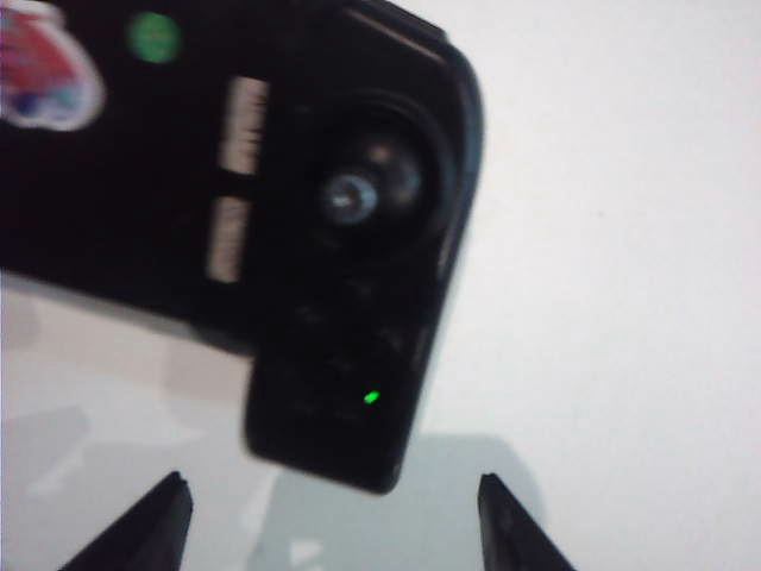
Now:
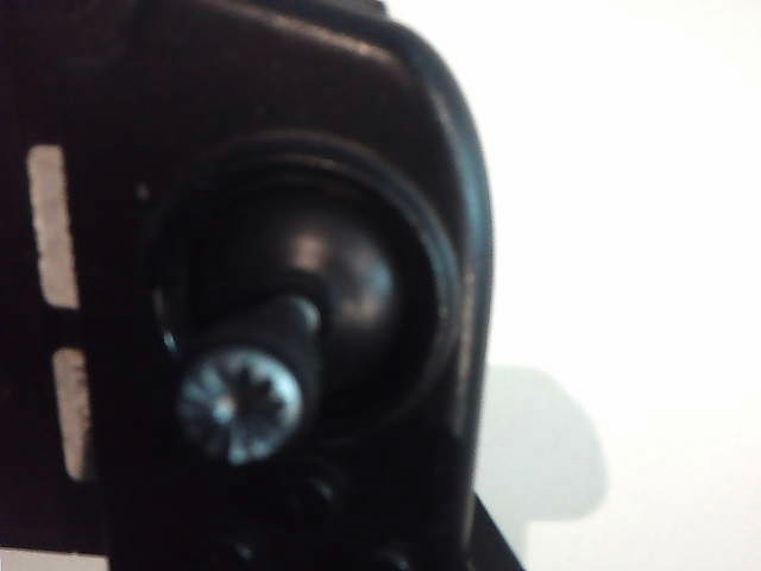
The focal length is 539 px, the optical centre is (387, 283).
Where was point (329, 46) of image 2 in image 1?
moved
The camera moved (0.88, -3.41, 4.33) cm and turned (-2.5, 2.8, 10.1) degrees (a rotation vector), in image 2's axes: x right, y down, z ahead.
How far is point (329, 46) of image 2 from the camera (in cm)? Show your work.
In image 1: it moved, so can't triangulate
Depth by eye ≈ 5.1 cm
